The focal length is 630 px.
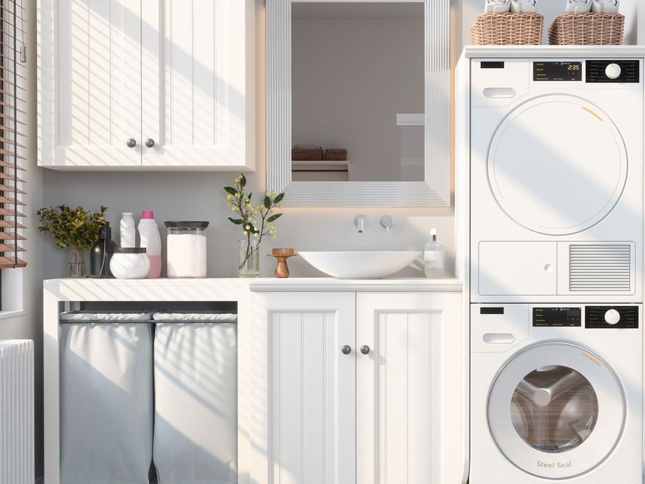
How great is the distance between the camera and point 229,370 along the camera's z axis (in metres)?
2.40

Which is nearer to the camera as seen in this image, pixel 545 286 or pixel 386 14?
pixel 545 286

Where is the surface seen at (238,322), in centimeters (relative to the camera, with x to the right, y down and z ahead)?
(-31, 30, 240)

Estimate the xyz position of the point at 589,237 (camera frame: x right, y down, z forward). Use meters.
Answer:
(0.91, -0.01, 2.09)

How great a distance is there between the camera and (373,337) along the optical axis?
2.25 metres

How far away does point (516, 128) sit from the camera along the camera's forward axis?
6.94 ft

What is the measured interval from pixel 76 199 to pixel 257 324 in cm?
104

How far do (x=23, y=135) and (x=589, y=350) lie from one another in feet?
7.32

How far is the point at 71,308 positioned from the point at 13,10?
117cm

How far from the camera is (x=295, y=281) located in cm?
230

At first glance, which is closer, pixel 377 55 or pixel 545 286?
pixel 545 286

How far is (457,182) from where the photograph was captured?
92.5 inches

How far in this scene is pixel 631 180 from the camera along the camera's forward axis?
2.07 m

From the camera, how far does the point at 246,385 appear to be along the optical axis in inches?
93.7

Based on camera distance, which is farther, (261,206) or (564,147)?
(261,206)

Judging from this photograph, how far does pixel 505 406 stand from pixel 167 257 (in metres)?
1.44

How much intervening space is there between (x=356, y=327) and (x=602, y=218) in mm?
933

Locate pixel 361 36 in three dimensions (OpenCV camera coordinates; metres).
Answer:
(0.16, -0.86, 2.62)

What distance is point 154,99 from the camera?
2.45 meters

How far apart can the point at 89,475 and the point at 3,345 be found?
65 cm

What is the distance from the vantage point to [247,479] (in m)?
2.39
